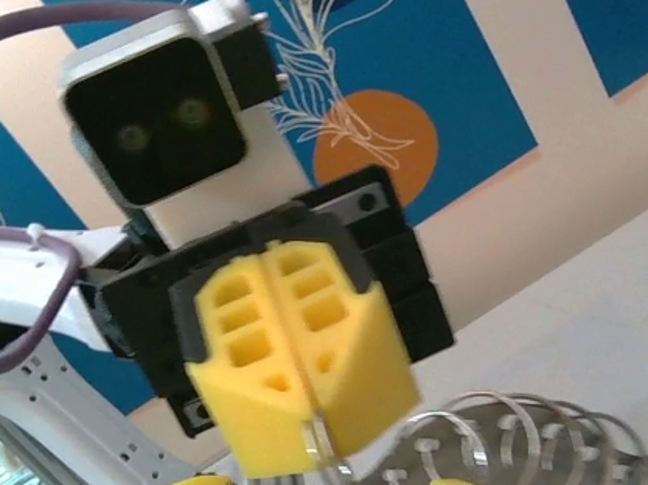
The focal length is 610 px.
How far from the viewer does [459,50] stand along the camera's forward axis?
2.500ft

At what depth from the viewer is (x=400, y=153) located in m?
0.78

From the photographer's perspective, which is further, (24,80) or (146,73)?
(24,80)

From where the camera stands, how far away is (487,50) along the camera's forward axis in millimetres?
767

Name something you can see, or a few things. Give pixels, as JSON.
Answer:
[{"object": "ring", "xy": [325, 451]}]

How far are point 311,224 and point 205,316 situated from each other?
0.04 m

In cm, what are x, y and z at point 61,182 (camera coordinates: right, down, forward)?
(-31.7, -7.2, 74.0)

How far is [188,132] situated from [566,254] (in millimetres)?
773

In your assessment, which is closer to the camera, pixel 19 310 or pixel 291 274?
pixel 291 274

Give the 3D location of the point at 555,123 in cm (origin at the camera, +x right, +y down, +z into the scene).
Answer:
(30.0, -15.3, 80.1)

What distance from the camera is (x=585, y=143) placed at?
32.00 inches

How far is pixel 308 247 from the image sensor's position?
167 mm

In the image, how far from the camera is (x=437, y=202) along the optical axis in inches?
31.67

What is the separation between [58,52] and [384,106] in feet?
1.26

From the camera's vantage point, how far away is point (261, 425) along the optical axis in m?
0.13

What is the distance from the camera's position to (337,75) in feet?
2.46

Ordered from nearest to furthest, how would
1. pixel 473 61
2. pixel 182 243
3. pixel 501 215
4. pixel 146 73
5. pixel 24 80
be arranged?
pixel 146 73
pixel 182 243
pixel 24 80
pixel 473 61
pixel 501 215

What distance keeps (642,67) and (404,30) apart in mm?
318
